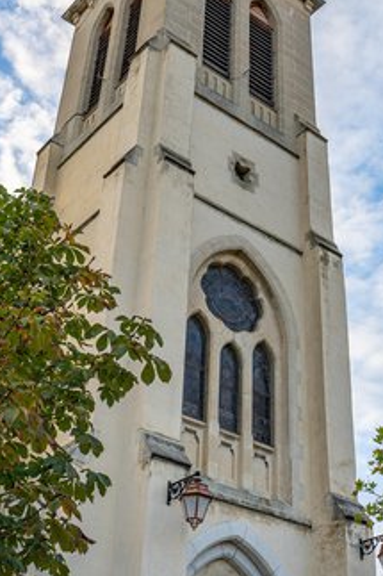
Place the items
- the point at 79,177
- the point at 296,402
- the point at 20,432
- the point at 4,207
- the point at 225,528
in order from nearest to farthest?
1. the point at 20,432
2. the point at 4,207
3. the point at 225,528
4. the point at 296,402
5. the point at 79,177

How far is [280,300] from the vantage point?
18.2 meters

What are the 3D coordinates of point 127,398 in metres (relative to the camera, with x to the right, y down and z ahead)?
(-1.05, 1.82, 13.91)

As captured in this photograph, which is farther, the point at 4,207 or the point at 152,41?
the point at 152,41

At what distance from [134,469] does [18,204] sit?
5.48m

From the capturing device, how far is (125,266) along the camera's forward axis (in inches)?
604

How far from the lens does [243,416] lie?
1613 cm

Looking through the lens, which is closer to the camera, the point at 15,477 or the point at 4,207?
the point at 15,477

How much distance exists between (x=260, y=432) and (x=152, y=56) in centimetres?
857

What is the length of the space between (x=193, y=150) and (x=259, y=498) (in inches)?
299

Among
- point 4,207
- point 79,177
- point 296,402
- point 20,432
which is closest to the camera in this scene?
point 20,432

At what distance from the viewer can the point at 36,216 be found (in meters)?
9.21

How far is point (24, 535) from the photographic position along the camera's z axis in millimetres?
7807

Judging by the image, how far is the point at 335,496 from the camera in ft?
51.4

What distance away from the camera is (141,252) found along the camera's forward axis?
15641 millimetres

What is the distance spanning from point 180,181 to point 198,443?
16.6 ft

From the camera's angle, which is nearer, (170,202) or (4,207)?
(4,207)

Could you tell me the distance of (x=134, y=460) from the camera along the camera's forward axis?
1316cm

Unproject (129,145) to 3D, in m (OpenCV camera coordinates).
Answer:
(-1.29, -2.96, 17.40)

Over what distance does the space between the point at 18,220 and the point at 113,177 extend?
25.2 feet

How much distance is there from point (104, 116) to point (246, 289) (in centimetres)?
590

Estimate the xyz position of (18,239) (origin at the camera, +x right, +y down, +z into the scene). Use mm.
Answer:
(-1806, -507, 8876)

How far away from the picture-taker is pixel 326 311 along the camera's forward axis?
1813cm
